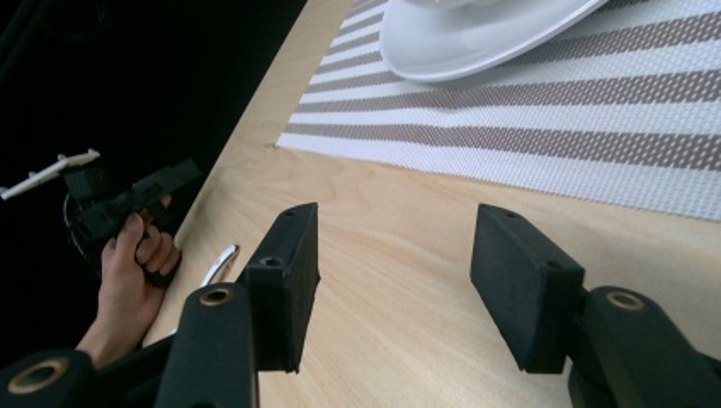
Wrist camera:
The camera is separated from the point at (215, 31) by 40 in.
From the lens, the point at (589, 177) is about 5 in away.
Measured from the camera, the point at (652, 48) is 5 in away.
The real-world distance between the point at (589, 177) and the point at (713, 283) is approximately 2 in.
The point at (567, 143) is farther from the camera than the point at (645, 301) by 3 in.
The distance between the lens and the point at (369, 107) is 10 in.
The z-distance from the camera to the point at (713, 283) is 4 in.
